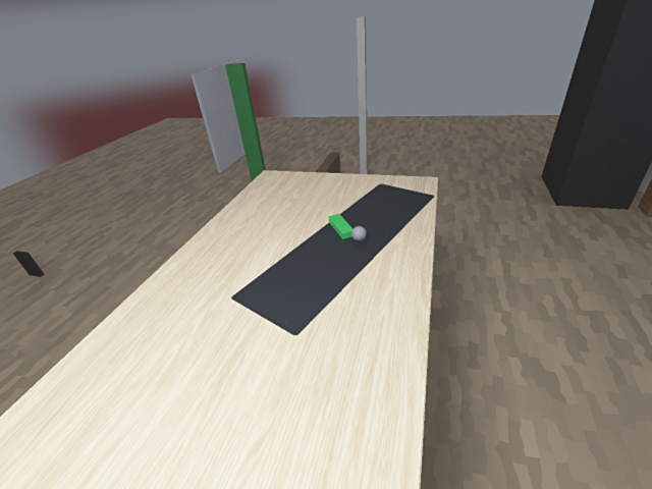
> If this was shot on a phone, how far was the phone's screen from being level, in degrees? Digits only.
55
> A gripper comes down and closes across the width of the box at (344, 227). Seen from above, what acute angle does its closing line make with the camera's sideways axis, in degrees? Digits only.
18
